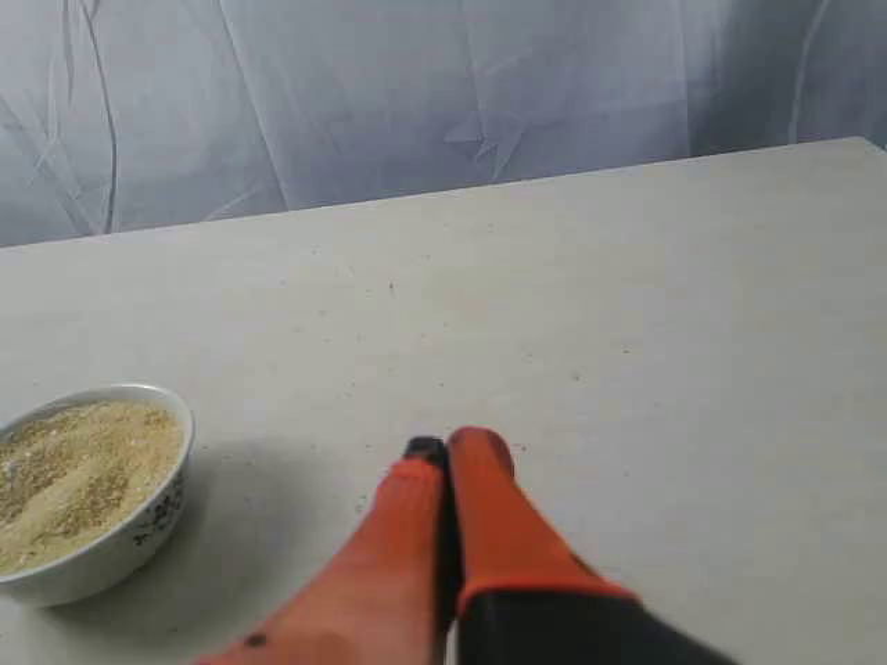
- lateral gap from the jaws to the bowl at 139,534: Left 0.138 m
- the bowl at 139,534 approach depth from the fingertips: 0.160 m
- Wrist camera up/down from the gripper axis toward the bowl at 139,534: Down
